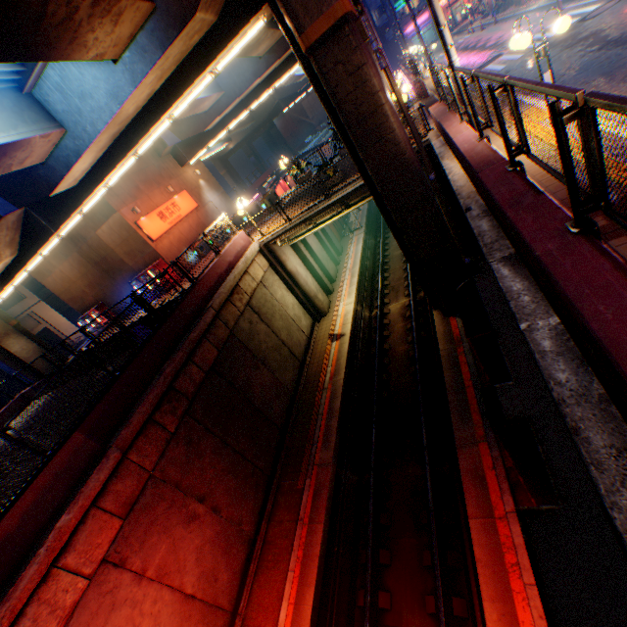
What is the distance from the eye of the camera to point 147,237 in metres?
21.5

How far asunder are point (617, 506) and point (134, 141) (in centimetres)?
1577

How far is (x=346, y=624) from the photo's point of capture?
8.95m

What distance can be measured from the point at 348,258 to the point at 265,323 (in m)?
11.4

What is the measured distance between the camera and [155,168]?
24375mm

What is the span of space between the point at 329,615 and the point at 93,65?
17647 mm

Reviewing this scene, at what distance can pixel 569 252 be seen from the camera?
10.3ft

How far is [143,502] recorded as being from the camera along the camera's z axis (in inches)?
336

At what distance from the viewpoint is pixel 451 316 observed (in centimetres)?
1359

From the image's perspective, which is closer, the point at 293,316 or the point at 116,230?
the point at 293,316

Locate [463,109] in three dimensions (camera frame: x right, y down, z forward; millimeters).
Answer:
(3984, -5411, 8305)

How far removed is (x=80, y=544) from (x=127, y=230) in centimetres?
1914

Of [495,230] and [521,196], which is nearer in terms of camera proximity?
[521,196]

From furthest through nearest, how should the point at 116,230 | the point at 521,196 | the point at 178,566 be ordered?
the point at 116,230 > the point at 178,566 > the point at 521,196

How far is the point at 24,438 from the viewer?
15.1m

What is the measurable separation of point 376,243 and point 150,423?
2257 cm

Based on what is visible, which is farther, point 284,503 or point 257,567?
point 284,503

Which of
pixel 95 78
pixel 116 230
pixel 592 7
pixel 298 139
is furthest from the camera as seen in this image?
pixel 298 139

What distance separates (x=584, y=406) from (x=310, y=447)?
11304 mm

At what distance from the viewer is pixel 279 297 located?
17.5 meters

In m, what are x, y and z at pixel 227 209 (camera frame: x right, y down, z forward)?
(-8.30, -10.10, 30.36)

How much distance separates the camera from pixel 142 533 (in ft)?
27.1

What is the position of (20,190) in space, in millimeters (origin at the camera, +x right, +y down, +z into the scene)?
(-12050, -5049, 12875)
